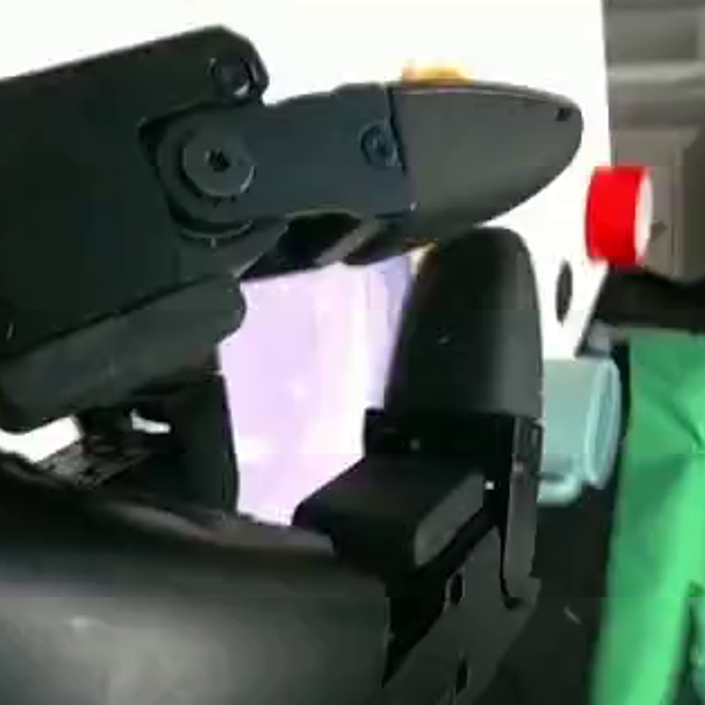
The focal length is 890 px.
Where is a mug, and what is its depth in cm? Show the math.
Pixel: (578, 387)
Opposite edges: (578, 494), (584, 357)
Size in the image = √((584 − 578)² + (494 − 357)²) = 137 px
True size ≈ 8.4 cm
Depth = focal length × true size ÷ size in the image = 890 × 8.4 ÷ 137 = 54.6 cm
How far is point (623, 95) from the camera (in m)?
1.87
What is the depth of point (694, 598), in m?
1.13
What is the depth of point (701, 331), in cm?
144.0
